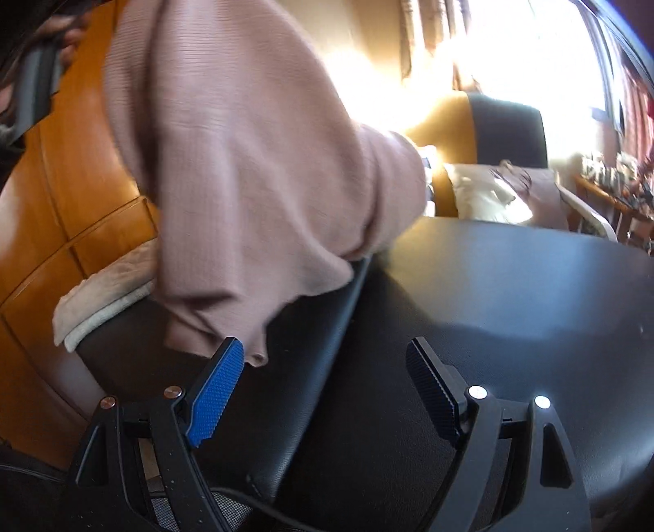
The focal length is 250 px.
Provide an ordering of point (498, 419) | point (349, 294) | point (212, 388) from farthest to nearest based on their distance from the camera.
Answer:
point (349, 294)
point (212, 388)
point (498, 419)

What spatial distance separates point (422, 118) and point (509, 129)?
0.412 meters

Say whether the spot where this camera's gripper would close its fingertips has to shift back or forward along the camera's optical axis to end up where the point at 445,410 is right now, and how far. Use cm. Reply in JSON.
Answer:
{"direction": "back", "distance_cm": 6.1}

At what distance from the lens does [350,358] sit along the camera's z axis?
0.226m

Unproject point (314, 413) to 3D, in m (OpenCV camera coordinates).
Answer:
(-0.007, 0.114, 0.182)

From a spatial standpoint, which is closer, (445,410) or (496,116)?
(445,410)

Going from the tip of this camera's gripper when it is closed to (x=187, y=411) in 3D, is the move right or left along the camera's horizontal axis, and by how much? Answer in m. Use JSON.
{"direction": "left", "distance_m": 0.045}

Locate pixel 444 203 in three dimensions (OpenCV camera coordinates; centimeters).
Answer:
(45.0, -25.8, 81.7)

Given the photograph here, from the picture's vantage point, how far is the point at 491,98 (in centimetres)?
70.4

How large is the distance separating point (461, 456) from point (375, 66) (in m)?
1.472

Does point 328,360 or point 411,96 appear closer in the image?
point 328,360

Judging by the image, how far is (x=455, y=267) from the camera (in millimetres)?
309

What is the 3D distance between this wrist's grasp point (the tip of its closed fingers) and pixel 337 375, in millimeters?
100

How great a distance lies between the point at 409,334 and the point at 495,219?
2.416 ft

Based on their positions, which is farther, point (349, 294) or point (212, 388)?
point (349, 294)

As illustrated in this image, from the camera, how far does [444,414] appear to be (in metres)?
0.069

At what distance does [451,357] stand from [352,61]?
1.437m

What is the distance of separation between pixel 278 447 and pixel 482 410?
0.157 meters

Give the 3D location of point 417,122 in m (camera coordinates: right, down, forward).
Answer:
(0.396, -0.625, 0.848)

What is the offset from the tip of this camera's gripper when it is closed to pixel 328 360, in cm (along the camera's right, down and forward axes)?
(0.4, 4.5, 9.7)

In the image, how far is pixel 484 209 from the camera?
71.2 cm

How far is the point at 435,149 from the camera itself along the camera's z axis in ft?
2.805

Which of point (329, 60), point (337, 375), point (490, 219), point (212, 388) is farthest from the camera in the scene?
point (329, 60)

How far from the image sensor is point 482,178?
2.374 ft

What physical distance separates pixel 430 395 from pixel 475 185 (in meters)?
0.895

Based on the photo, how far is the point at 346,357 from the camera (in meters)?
0.228

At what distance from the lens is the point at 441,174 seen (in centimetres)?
80.9
